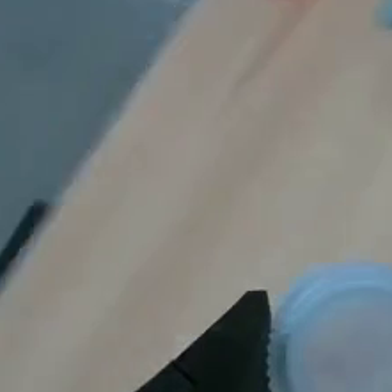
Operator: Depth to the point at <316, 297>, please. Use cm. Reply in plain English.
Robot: The depth of the point at <316, 297> is 8.9cm.
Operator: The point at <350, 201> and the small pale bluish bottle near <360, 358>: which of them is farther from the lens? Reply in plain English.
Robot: For the point at <350, 201> versus the small pale bluish bottle near <360, 358>, the deeper object is the point at <350, 201>.
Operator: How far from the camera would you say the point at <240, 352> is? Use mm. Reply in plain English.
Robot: The point at <240, 352> appears at a camera distance of 78mm.
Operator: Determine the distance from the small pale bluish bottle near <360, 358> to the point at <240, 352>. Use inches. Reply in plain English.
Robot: A straight line from the small pale bluish bottle near <360, 358> to the point at <240, 352> would be 0.9in long.
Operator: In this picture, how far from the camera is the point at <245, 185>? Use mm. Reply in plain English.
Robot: The distance from the camera to the point at <245, 185> is 260mm.
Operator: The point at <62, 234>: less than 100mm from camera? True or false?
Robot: false
